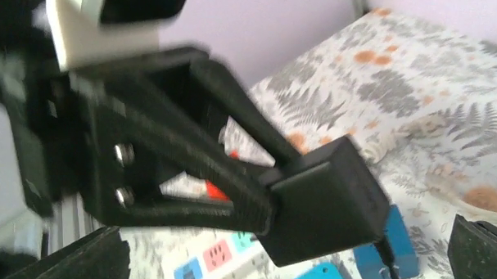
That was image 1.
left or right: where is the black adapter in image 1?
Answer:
right
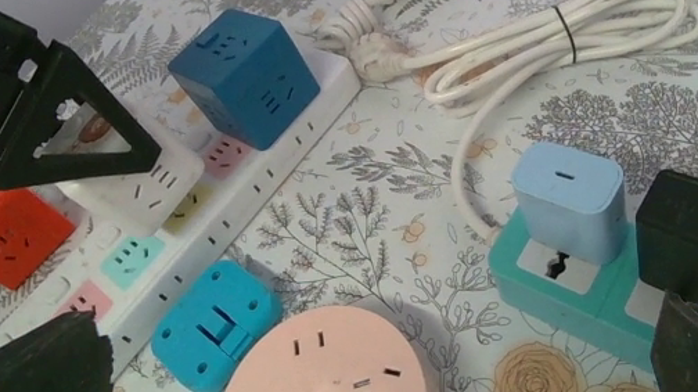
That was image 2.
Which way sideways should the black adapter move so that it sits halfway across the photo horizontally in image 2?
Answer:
left
